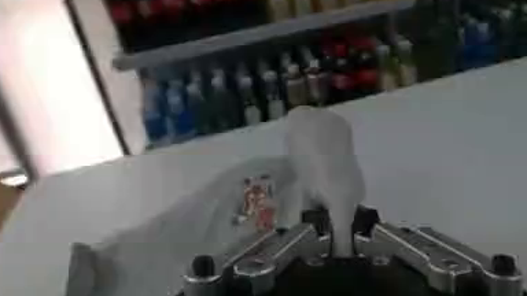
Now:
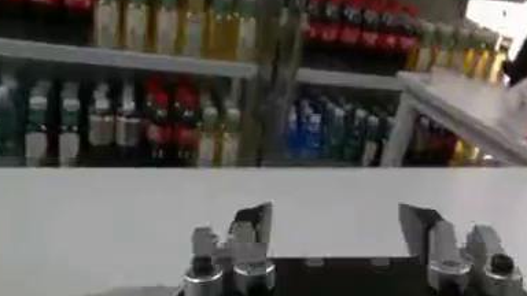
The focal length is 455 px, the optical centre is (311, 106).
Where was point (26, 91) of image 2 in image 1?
[232, 75]
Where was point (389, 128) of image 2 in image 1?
out of view
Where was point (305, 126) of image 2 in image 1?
[474, 37]
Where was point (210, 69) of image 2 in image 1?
[372, 10]
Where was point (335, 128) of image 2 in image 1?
[505, 30]
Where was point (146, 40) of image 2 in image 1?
[312, 2]
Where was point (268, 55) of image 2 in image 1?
out of view
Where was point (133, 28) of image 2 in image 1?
out of view
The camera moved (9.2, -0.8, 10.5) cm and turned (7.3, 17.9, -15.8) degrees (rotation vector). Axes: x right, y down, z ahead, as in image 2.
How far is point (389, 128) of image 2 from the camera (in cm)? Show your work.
Same point in image 1: out of view, so can't triangulate
Depth ≈ 156.6 cm
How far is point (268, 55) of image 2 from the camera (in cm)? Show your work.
Same point in image 1: out of view, so can't triangulate
Depth ≈ 125.6 cm
